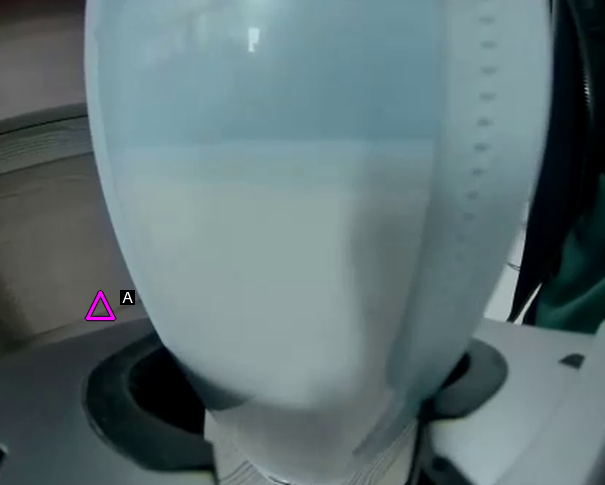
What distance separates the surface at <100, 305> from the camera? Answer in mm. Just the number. 320
